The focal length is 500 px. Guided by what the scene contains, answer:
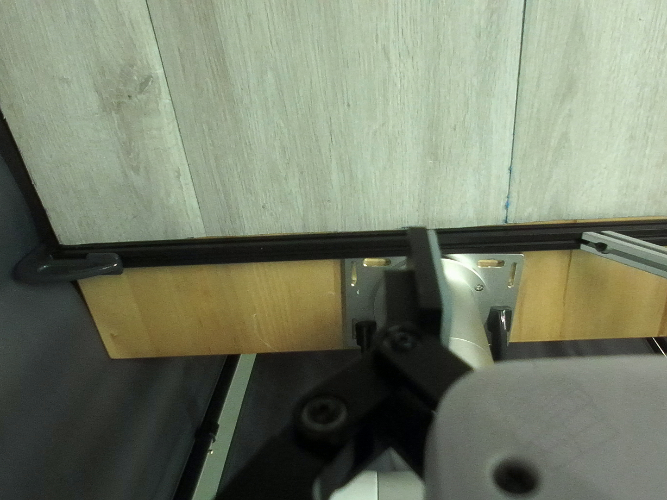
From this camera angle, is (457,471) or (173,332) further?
(173,332)

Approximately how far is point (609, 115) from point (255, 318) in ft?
1.362

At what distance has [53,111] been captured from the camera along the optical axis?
47.4 centimetres

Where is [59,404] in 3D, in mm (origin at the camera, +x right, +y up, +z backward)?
(-283, -161, -542)

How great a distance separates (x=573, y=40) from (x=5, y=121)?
1.678 feet

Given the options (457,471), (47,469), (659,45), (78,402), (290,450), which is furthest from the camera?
(78,402)

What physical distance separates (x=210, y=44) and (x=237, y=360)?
1.878 ft

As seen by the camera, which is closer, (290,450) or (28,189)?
(290,450)

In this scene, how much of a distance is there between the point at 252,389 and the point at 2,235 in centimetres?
43.6

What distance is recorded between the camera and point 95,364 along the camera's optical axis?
60.1 cm

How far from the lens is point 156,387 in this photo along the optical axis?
0.696 m

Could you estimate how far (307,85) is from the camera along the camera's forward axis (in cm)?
44.2

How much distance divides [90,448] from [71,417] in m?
0.044

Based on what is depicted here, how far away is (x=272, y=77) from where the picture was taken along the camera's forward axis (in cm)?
44.1

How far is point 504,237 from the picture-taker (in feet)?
1.604

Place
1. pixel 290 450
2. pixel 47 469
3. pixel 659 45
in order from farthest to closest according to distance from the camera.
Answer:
pixel 47 469, pixel 659 45, pixel 290 450

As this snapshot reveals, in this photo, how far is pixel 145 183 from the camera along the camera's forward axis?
50.2cm

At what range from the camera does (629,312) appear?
0.532m

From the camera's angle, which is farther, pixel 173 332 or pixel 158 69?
pixel 173 332

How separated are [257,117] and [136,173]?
0.134 m

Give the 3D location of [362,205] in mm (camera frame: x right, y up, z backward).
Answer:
(30, 44, -494)

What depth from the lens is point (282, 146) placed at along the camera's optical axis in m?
0.471

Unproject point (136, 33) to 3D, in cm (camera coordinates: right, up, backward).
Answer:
(-16.4, 18.2, -43.3)
